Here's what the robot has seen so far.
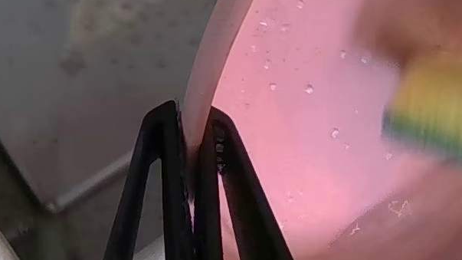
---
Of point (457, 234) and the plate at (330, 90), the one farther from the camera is point (457, 234).
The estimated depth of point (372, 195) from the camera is 0.212 m.
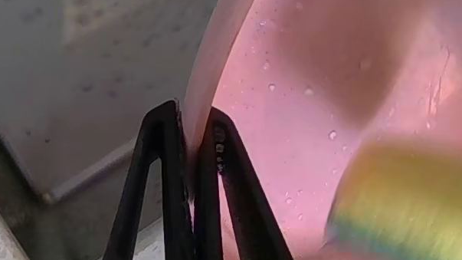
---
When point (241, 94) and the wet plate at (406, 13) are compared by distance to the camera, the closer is point (241, 94).
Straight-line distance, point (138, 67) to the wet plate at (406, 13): 0.347 m.
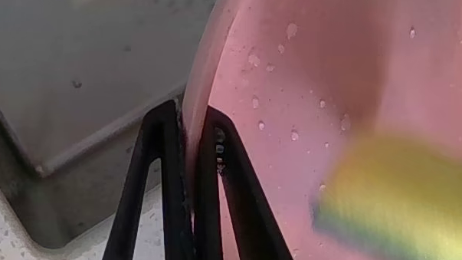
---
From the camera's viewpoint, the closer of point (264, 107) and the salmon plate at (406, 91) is point (264, 107).
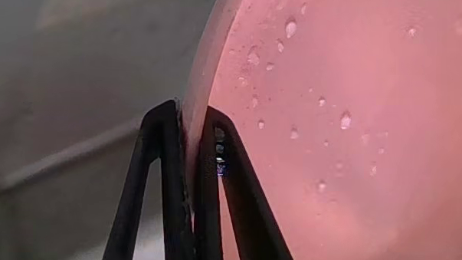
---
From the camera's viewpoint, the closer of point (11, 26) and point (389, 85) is point (389, 85).
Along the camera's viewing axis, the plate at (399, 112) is 0.196 m out.
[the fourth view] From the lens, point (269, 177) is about 0.166 m away.
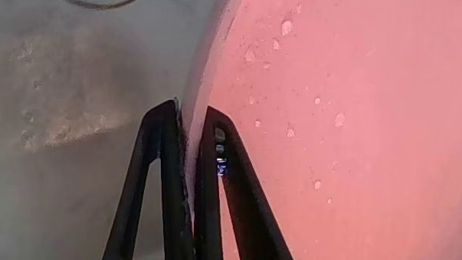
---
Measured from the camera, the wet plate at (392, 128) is 0.200 m away.
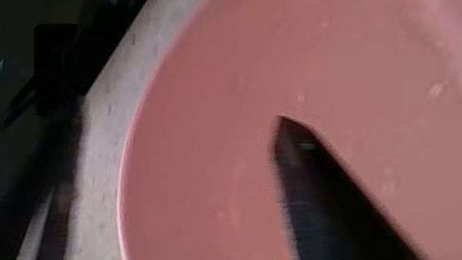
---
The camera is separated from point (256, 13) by 0.162 m.
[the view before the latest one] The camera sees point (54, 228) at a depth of 0.376 m.
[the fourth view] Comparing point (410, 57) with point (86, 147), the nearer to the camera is point (410, 57).
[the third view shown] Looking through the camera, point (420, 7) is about 0.190 m away.
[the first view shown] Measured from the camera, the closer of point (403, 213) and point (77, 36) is point (403, 213).
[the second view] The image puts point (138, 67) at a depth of 0.491 m.
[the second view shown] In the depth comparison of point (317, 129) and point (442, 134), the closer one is point (317, 129).
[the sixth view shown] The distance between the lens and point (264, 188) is 0.195 m.
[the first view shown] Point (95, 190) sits 0.458 m from the camera.
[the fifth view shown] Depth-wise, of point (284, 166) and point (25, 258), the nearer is point (284, 166).
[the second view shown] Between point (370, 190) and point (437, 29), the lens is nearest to point (370, 190).
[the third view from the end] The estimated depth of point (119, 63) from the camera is 0.473 m.
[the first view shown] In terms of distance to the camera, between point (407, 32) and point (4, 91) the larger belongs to point (4, 91).
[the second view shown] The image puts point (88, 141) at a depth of 0.462 m.
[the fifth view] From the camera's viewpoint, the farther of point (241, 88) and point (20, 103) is point (20, 103).
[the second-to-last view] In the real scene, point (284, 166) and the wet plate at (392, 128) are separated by 0.052 m, point to point.
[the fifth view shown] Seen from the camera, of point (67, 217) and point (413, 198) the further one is point (67, 217).
